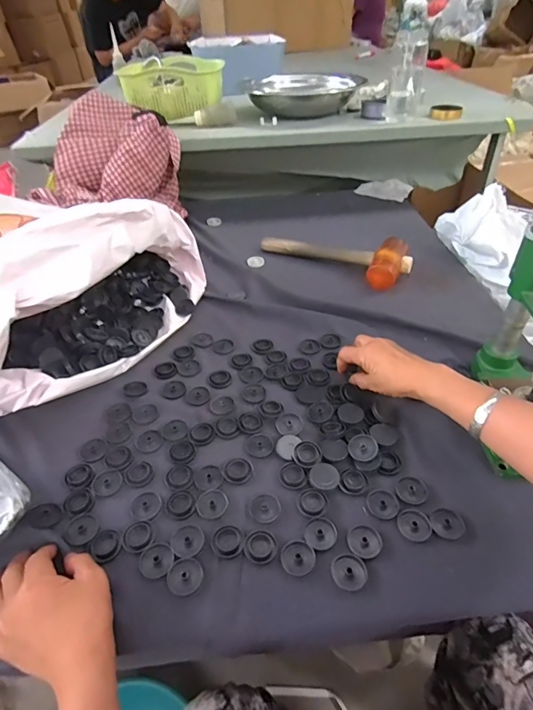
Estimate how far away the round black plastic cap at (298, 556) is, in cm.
41.7
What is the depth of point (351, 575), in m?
0.40
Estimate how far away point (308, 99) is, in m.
0.97
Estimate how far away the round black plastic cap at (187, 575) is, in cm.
40.2
